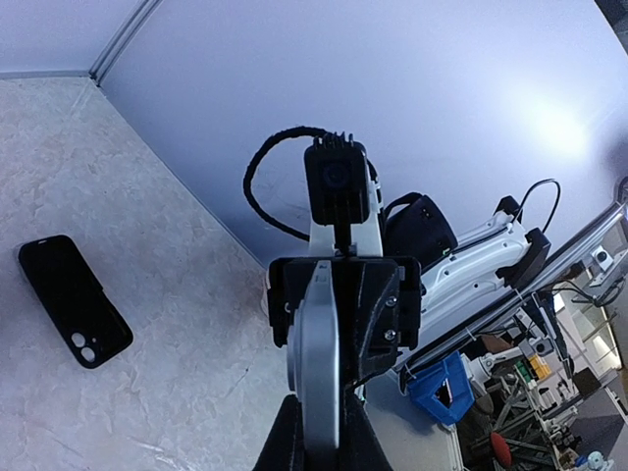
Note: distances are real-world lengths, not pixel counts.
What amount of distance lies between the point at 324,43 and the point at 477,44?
11.34 inches

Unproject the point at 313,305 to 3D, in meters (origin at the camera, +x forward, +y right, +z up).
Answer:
(0.074, 0.000, -0.015)

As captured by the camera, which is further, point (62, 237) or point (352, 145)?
point (62, 237)

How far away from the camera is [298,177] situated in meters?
0.676

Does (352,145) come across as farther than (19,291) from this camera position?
No

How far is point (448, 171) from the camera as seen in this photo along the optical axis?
2.055ft

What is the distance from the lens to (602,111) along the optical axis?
0.521 meters

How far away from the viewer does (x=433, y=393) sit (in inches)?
28.85

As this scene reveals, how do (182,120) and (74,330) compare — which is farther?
(182,120)

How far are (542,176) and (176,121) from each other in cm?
76.7

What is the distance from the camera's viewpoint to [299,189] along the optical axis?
2.248ft

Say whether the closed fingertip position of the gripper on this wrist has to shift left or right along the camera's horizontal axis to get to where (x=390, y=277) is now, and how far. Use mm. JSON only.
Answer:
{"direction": "right", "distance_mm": 42}

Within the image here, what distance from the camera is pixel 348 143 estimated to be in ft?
0.617

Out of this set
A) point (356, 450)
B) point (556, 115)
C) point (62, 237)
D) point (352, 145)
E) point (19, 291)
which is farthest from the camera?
point (556, 115)

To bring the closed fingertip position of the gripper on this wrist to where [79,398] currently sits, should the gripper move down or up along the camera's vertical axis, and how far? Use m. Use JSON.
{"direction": "down", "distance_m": 0.099}

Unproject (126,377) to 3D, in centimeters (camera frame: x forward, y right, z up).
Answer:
(30.1, -19.4, -14.5)

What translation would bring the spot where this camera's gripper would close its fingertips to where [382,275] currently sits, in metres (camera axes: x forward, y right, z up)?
(0.104, 0.038, 0.028)

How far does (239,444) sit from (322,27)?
671 mm

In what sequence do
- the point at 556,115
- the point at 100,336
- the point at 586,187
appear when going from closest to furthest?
the point at 100,336, the point at 556,115, the point at 586,187

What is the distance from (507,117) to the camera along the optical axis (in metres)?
0.569

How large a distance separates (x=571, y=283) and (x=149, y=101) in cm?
102.6

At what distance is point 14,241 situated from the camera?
0.898 feet

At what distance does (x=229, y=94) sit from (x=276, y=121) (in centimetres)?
11.1

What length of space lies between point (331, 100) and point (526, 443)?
140.04 inches

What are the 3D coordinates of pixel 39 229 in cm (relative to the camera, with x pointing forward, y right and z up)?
(31.2, -31.7, 0.8)

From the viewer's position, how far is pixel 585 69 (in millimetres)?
499

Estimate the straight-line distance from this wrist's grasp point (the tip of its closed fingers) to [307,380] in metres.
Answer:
0.035
